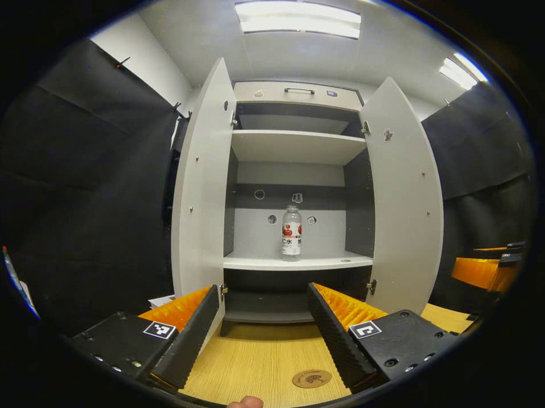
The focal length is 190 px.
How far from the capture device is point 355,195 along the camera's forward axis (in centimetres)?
66.1

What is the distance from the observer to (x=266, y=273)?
679 mm

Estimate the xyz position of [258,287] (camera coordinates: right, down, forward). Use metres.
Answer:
(-0.056, 0.390, 0.672)

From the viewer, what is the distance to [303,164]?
0.767 m

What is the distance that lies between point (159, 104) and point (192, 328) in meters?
1.362

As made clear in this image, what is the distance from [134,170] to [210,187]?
766 millimetres

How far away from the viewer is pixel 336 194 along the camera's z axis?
0.761 m

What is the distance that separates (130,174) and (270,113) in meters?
0.788

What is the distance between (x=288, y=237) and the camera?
20.78 inches

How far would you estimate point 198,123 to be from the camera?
269 mm

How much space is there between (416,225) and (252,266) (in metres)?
0.416

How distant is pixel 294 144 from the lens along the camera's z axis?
0.598 meters

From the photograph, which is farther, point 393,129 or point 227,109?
point 227,109

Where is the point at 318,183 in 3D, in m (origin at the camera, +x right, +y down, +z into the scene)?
(0.198, -0.099, 0.761)

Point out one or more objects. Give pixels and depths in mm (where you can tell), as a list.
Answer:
- cabinet (296, 94): 559 mm
- round coaster (310, 378)
- wooden counter (265, 362)
- bottle (290, 233): 525 mm

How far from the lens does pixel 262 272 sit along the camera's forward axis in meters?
0.678

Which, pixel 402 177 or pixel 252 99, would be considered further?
pixel 252 99

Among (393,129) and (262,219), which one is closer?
(393,129)
